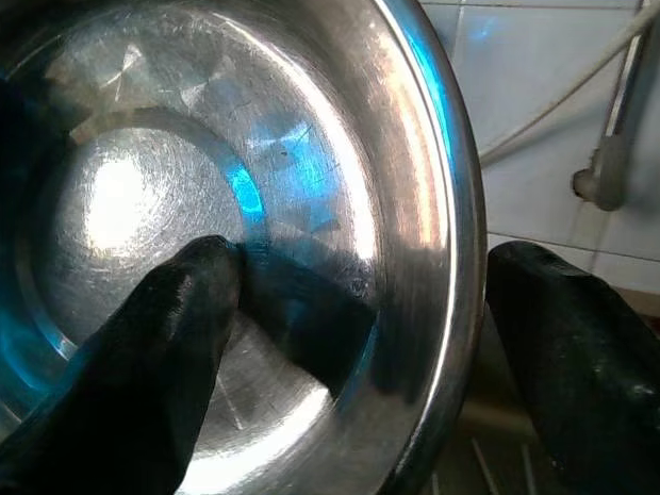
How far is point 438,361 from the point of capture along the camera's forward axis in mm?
67

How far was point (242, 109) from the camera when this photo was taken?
0.11m

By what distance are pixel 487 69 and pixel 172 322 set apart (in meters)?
0.48

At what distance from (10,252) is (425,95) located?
123 millimetres

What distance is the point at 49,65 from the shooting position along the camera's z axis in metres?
0.12

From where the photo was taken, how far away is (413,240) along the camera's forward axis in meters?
0.08

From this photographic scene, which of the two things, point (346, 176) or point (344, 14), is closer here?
point (344, 14)

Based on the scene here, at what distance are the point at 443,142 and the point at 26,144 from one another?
0.12 m

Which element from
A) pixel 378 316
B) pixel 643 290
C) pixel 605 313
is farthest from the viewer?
pixel 643 290

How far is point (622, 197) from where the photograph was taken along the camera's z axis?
0.40 m

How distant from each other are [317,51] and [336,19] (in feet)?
0.04

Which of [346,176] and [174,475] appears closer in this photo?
[174,475]

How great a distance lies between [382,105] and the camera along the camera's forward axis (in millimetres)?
78

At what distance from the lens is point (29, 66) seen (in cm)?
11.9

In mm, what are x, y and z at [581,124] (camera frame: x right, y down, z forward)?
(263, -129, 444)

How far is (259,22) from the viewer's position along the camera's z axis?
0.10 metres

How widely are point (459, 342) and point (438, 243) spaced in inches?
0.63

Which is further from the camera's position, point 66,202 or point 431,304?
point 66,202

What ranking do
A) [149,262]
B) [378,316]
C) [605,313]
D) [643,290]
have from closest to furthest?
[605,313], [378,316], [149,262], [643,290]

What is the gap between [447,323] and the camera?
0.07m

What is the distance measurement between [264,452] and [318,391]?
21 millimetres

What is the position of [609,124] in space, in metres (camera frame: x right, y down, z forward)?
(0.275, -0.121, 0.418)

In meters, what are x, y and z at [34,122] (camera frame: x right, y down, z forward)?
(-0.084, -0.035, 0.120)
